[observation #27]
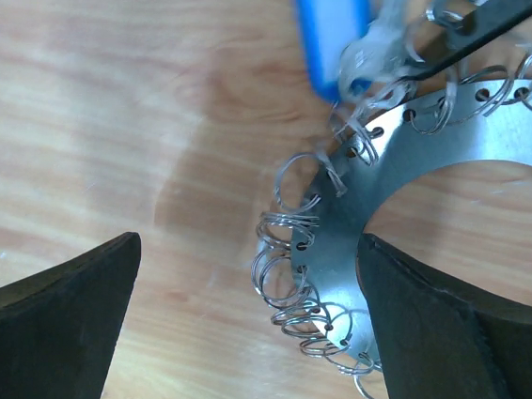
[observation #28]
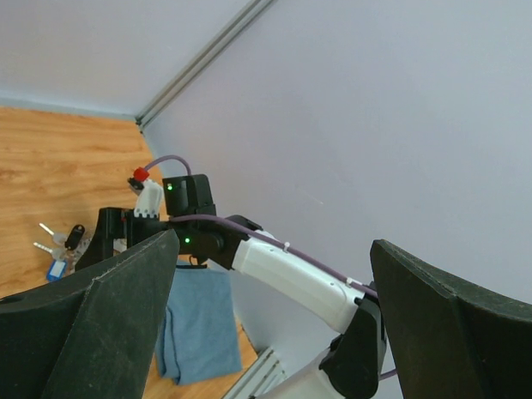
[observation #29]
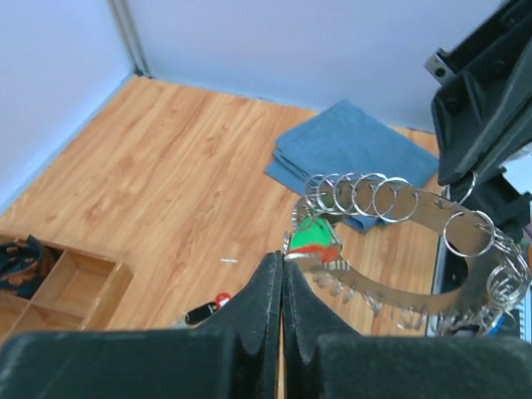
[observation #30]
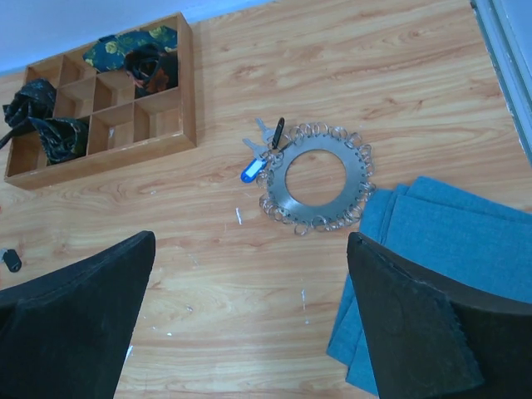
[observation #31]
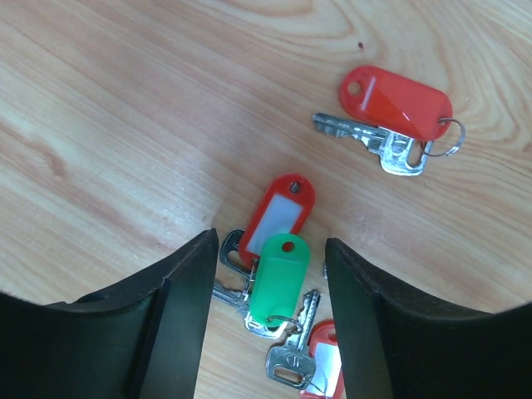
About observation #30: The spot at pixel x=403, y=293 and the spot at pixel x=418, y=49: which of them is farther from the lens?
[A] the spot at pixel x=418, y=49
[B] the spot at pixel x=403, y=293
[A] the spot at pixel x=418, y=49
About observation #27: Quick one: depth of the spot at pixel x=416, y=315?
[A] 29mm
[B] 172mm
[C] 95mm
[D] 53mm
[C] 95mm
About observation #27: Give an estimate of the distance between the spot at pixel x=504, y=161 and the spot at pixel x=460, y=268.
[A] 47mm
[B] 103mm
[A] 47mm
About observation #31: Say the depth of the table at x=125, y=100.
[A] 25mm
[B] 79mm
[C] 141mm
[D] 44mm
[C] 141mm
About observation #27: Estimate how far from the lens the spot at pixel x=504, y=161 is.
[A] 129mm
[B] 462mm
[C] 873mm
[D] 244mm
[A] 129mm
